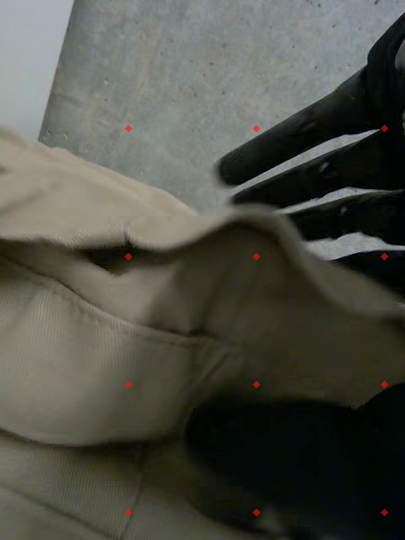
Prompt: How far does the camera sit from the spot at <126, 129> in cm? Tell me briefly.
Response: It's roughly 43.1 centimetres from the lens.

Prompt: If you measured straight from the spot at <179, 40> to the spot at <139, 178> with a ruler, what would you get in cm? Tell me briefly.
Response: Estimated: 17.2 centimetres.

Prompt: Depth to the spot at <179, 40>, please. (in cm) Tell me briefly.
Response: I'd say 39.7 centimetres.

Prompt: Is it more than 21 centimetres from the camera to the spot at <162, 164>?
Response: yes

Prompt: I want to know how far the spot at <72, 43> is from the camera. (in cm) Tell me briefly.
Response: It's about 40.1 centimetres away.

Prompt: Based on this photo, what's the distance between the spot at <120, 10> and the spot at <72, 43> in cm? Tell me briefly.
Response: Straight line: 6.9 centimetres.

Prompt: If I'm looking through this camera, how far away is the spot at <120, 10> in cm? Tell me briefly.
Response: Approximately 39.0 centimetres.

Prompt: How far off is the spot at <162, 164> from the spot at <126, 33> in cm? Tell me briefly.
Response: Straight line: 15.7 centimetres.

